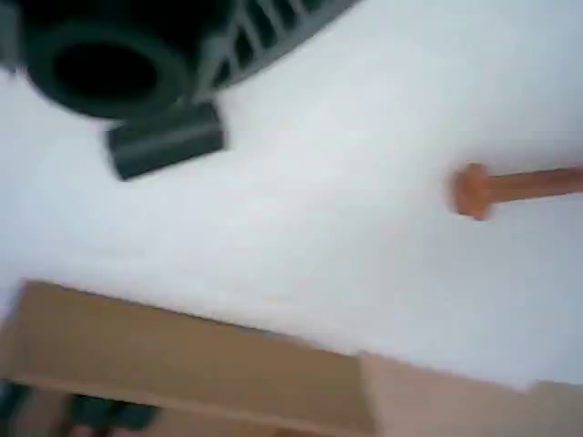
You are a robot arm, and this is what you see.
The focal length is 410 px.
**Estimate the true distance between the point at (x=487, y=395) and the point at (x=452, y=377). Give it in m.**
0.017 m

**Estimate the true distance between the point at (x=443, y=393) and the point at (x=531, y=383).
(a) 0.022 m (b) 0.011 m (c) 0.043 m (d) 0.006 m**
c

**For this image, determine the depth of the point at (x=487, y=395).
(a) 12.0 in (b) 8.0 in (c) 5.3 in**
b

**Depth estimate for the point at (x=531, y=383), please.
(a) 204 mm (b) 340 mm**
a

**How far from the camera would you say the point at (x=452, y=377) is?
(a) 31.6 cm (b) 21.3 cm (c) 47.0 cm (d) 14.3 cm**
b

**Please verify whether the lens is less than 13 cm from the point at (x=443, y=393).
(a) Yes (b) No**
b

